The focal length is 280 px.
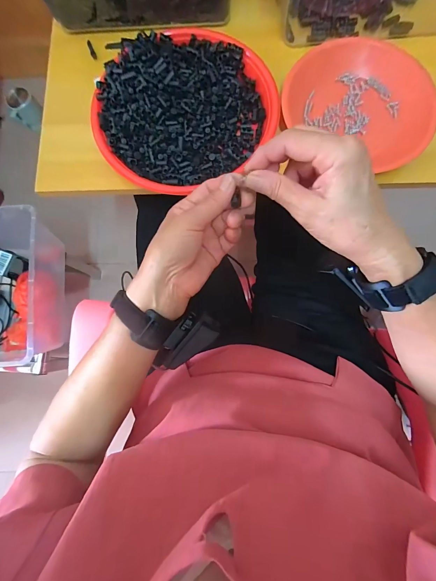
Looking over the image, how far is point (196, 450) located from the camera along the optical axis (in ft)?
0.75

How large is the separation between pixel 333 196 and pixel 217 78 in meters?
0.30

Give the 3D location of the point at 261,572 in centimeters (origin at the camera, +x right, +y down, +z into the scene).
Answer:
(2.4, 16.0, 16.0)

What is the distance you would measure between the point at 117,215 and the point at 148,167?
55.5 centimetres

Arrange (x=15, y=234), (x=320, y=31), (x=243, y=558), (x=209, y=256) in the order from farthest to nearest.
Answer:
(x=15, y=234), (x=320, y=31), (x=209, y=256), (x=243, y=558)

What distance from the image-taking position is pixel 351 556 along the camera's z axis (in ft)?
0.56

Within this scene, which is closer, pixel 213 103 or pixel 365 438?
pixel 365 438

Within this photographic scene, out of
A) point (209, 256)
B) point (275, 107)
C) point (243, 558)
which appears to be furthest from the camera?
point (275, 107)

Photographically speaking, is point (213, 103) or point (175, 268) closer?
point (175, 268)

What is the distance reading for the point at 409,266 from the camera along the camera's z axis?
0.21 m

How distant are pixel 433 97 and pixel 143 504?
54.1 cm

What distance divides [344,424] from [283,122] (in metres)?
0.36

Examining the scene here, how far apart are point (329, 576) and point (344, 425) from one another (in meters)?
0.13

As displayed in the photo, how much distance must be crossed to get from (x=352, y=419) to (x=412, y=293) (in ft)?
0.47

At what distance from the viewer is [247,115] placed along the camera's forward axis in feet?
1.26

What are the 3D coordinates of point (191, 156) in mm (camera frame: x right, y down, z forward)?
(-34, -174, 363)

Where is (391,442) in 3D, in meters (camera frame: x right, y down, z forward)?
(0.177, 0.156, 0.287)

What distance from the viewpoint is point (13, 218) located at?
681 mm

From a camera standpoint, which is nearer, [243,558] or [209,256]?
[243,558]

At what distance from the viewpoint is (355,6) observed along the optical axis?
1.326 feet

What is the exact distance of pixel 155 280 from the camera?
24.5 cm

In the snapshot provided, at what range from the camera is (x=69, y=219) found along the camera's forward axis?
0.85m

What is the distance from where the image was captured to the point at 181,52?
389 mm
